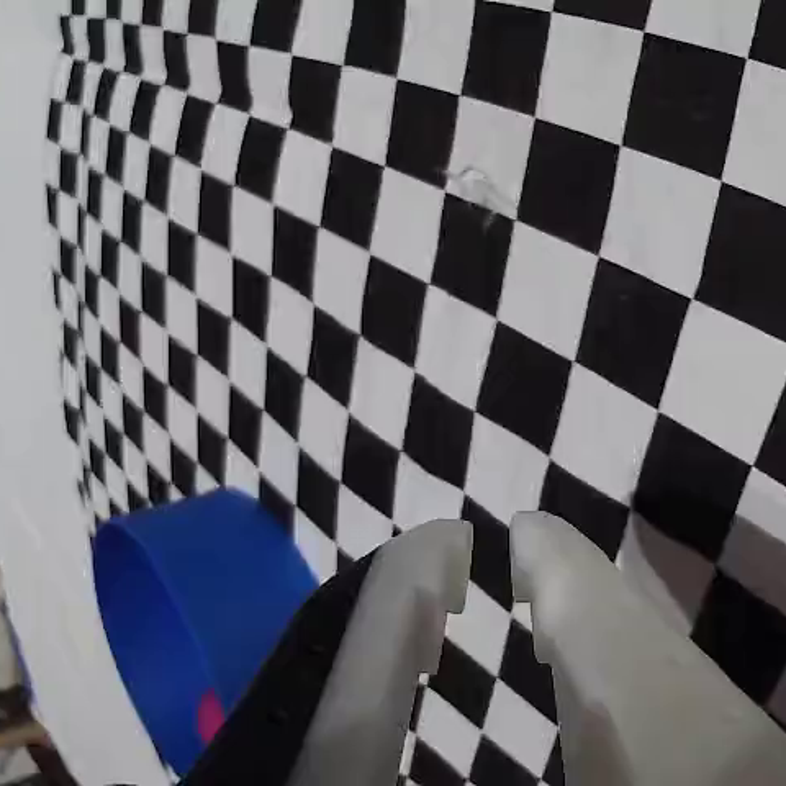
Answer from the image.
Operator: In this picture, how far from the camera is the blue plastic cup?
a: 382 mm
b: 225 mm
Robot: b
